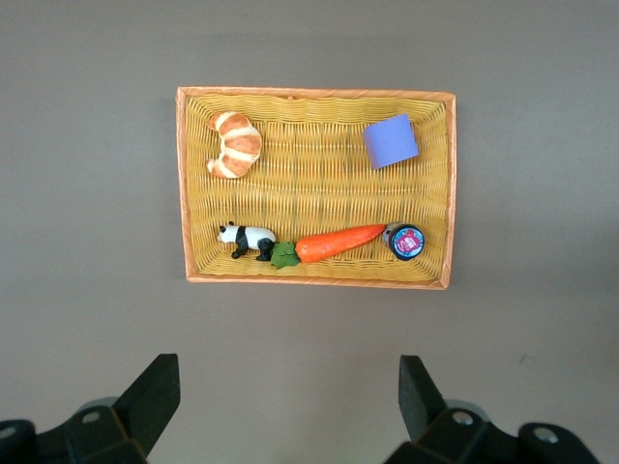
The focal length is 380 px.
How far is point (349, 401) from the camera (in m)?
0.651
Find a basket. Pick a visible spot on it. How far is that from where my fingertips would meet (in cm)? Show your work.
Where the fingertips would meet: pixel (289, 377), depth ~ 16.4 cm
Basket: pixel (312, 183), depth ~ 60.0 cm
Ahead = object depth - fingertip depth = 60.0 - 16.4 = 43.6 cm
Right of the fingertips ~ 1.1 cm
Down from the fingertips ~ -14.7 cm
Distance = sqrt(ahead**2 + right**2 + down**2) = sqrt(43.6**2 + 1.1**2 + (-14.7)**2) = 46.0 cm
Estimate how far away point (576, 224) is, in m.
0.604
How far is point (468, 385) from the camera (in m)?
0.643
